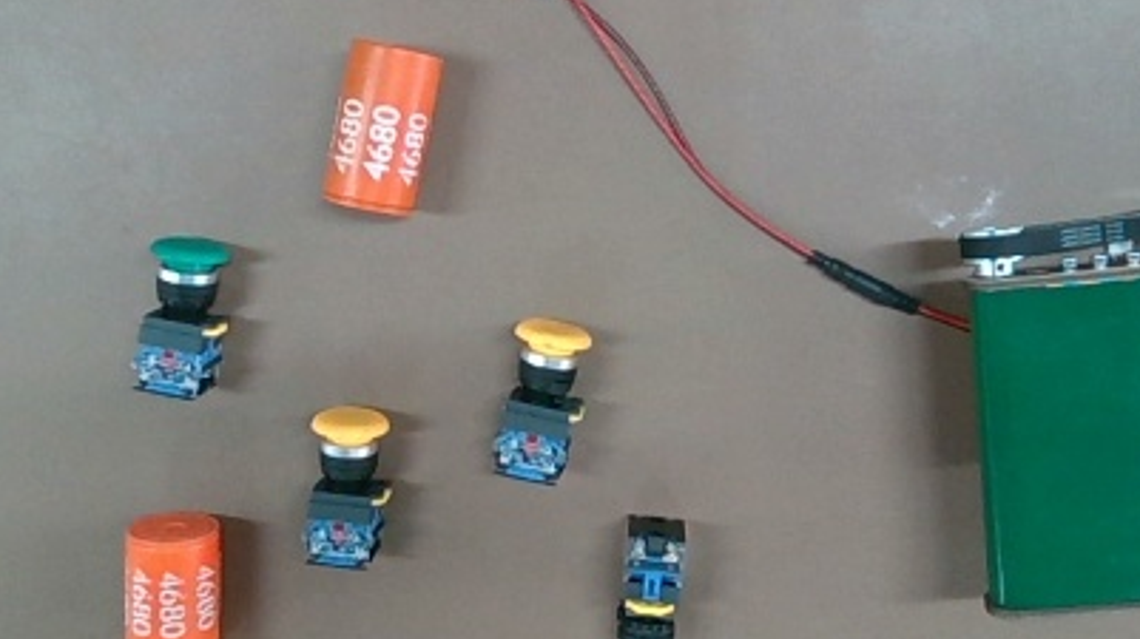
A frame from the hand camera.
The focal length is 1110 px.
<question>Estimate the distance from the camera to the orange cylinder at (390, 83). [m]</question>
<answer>about 0.524 meters</answer>
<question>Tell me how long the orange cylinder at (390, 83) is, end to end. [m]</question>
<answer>about 0.079 meters</answer>
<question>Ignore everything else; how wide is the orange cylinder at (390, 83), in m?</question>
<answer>about 0.043 meters</answer>
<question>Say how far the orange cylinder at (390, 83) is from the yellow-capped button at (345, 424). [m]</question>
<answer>about 0.172 meters</answer>
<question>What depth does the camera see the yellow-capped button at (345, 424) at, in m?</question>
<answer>about 0.556 meters</answer>
